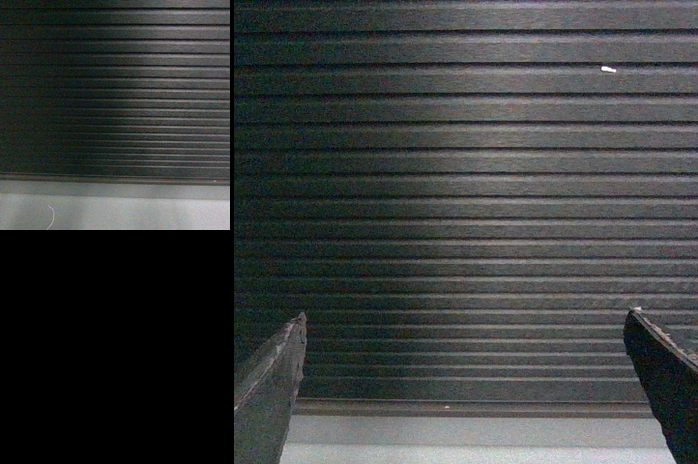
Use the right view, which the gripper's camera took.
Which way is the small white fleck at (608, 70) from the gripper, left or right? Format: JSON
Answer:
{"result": "right"}
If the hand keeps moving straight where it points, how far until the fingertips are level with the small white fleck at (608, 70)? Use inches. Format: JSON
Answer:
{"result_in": 10.3}
